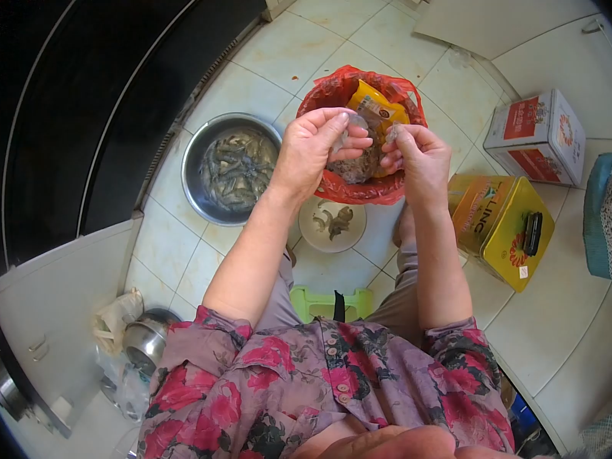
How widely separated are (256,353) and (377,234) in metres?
0.616

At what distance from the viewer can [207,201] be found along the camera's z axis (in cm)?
72.3

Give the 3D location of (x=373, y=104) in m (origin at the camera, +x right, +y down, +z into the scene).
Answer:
(0.140, -0.269, 0.438)

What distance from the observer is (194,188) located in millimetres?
705

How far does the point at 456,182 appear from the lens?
648 mm

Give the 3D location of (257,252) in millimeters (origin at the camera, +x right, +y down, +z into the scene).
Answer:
(-59, 28, 284)

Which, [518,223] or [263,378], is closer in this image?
[263,378]

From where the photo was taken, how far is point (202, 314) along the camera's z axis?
28.8 cm

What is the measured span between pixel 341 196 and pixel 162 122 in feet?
1.984

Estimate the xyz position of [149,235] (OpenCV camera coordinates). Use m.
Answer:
(-0.651, 0.020, 0.820)

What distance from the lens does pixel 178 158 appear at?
0.748 metres

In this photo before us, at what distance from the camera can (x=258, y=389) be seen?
0.704ft

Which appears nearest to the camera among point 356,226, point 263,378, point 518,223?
point 263,378

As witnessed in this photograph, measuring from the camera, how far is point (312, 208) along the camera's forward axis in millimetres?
753

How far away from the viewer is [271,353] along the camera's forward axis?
0.251 m

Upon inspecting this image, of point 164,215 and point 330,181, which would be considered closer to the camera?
point 330,181

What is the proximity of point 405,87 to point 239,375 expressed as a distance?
26.29 inches

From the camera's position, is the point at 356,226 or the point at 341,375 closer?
the point at 341,375

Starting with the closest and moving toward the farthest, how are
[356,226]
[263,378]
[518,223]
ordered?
[263,378]
[518,223]
[356,226]

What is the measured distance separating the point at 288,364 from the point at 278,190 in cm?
21.2

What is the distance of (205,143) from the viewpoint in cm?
68.5

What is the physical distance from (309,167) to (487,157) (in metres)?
0.842

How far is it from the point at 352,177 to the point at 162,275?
2.775 ft
